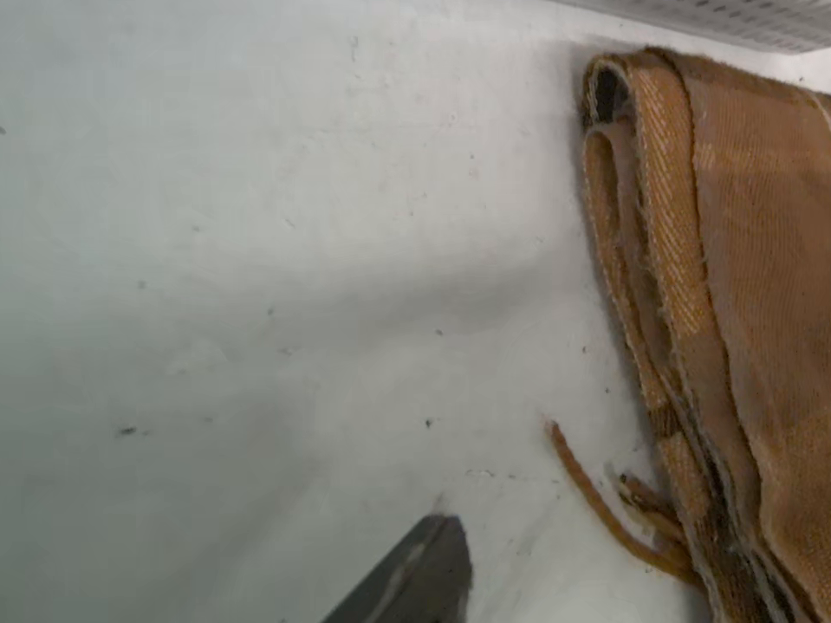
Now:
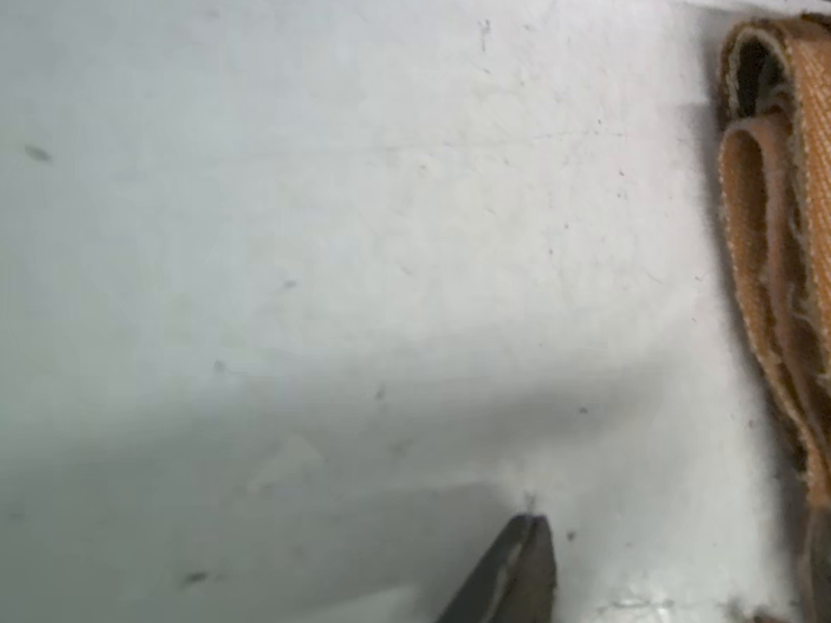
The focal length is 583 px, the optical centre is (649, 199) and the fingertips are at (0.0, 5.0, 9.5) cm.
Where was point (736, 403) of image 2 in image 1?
[572, 334]
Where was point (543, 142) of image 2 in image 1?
[404, 131]
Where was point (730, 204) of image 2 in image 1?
[591, 188]
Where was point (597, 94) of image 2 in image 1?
[451, 96]
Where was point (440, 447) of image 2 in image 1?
[320, 351]
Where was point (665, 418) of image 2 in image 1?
[509, 342]
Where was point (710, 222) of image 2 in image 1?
[573, 200]
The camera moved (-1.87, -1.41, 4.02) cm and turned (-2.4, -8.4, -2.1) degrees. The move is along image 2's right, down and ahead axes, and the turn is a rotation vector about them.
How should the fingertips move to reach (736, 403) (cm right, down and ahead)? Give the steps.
Match in image 1: (572, 334)
Lens distortion: small
Corrected for the turn = (572, 334) rotated by (2.4, 8.4, 2.1) degrees = (654, 306)
Shift in y = 306 - 403 = -97 px
Pixels from centre = 306 - 199 = 107 px
Depth = (focal length · move down - pixels from centre · move ahead) / shift = (583 · (-1.41) - 107 · 4.02) / (-97) = (-822.03 - 430.14) / (-97) = -1252.17 / (-97) = 12.9 cm
Right of the camera ≈ 1.9 cm
Down from the camera ≈ 4.2 cm
Offset = (right, down, depth) - fingertips = (1.9, 4.2, 12.9) - (0.0, 5.0, 9.5) = (1.9, -0.8, 3.4) cm
Between the fingers? no
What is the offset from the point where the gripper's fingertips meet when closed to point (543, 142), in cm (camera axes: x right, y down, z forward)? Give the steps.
Match in image 1: (404, 131)
Lens distortion: small
Corrected for the turn = (404, 131) rotated by (2.4, 8.4, 2.1) degrees = (501, 103)
Shift in x = 501 - 543 = -42 px
Pixels from centre = 501 - 649 = -148 px
Depth = (focal length · move right - pixels from centre · move ahead) / shift = (583 · (-1.87) - (-148) · 4.02) / (-42) = (-1090.21 - (-594.96)) / (-42) = -495.25 / (-42) = 11.8 cm
Right of the camera = (x - centre x) · depth / focal length = (543 - 649) · 11.8 / 583 = -2.1 cm
Down from the camera = (y - centre y) · depth / focal length = (142 - 199) · 11.8 / 583 = -1.2 cm
Offset = (right, down, depth) - fingertips = (-2.1, -1.2, 11.8) - (0.0, 5.0, 9.5) = (-2.1, -6.2, 2.3) cm
Between the fingers? no
